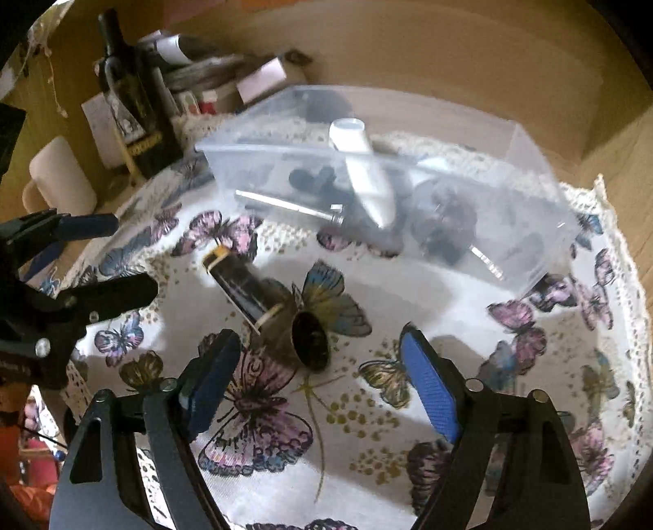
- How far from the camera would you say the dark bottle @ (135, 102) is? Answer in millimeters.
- 197 mm
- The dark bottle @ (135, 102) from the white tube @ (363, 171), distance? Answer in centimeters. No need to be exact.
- 31 cm
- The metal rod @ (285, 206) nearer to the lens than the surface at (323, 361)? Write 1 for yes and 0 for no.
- 0
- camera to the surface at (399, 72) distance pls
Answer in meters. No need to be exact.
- 0.24 m
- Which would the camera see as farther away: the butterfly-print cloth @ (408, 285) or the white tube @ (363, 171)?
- the butterfly-print cloth
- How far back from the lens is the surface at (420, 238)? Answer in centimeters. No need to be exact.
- 15 cm
